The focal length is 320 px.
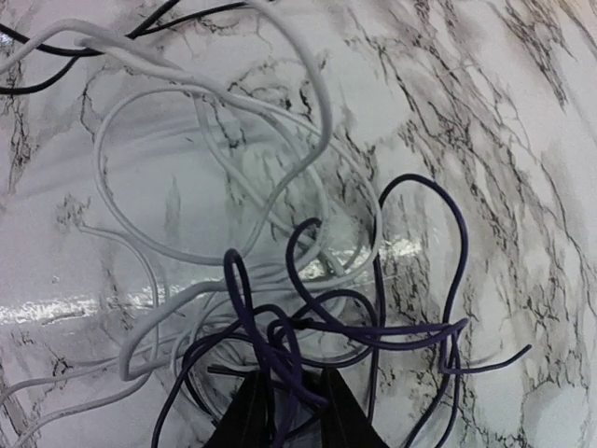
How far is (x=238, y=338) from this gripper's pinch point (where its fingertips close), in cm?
2.3

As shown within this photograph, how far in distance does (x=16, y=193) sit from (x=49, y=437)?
0.103 metres

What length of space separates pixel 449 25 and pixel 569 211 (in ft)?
0.350

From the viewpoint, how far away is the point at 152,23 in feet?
0.376

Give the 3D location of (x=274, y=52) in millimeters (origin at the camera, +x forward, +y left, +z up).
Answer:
(114, 6, 66)

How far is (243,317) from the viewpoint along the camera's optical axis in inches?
3.40

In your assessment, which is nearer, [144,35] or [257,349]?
[257,349]

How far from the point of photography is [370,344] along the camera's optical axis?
9.9cm

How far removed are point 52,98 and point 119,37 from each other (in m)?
0.040

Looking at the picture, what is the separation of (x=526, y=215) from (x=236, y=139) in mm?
121

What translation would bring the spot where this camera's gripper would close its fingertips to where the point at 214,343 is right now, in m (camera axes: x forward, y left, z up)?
(0.003, 0.026, 0.013)

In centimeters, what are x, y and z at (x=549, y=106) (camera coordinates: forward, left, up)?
(12.1, -13.4, 5.9)

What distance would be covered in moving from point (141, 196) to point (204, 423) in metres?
0.082

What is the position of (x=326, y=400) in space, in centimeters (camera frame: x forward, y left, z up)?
(7.9, -1.0, -4.9)

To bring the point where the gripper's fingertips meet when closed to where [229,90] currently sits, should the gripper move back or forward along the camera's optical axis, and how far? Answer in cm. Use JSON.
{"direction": "forward", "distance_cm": 1.7}

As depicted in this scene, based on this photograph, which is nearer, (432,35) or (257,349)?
(257,349)

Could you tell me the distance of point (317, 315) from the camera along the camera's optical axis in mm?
98

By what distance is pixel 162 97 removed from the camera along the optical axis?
109 mm

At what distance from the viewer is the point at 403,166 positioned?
0.110 m

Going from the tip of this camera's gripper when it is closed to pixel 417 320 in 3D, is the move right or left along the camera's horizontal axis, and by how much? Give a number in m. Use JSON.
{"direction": "right", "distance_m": 0.043}

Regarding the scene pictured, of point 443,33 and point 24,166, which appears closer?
point 24,166

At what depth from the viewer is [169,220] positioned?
103 mm

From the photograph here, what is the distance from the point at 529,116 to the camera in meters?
0.119

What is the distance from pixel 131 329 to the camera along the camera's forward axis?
96mm
